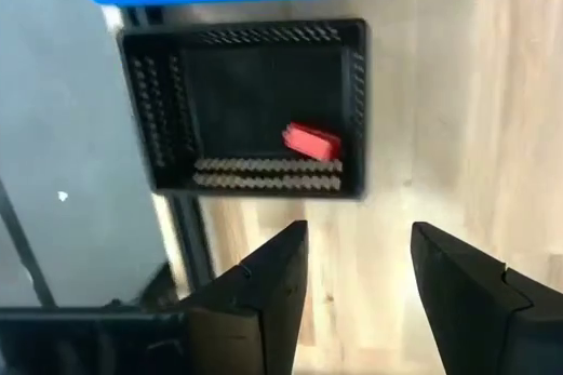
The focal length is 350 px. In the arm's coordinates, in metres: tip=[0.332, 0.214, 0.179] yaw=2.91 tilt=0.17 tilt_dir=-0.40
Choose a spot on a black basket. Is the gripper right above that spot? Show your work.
Black basket: at (229, 81)
Where the gripper would land: (383, 139)
Gap right in the image ≈ -0.116 m
Gap up in the image ≈ 0.043 m
Image right, in the arm's axes = (cos(yaw), sin(yaw)) = (cos(2.91), sin(2.91)) = (-0.973, 0.230)
Image up, in the arm's axes = (-sin(yaw), cos(yaw)) = (-0.230, -0.973)
Move = gap right · image right + gap up · image up = -0.116 · (-0.973, 0.230) + 0.043 · (-0.230, -0.973) = (0.103, -0.069) m
Target = tip + move = (0.332, 0.214) + (0.103, -0.069) = (0.435, 0.145) m
Length of the move = √(0.103² + (-0.069)²) = 0.124 m
Lined up (within 0.02 m)? 0.124 ≥ 0.02, so no
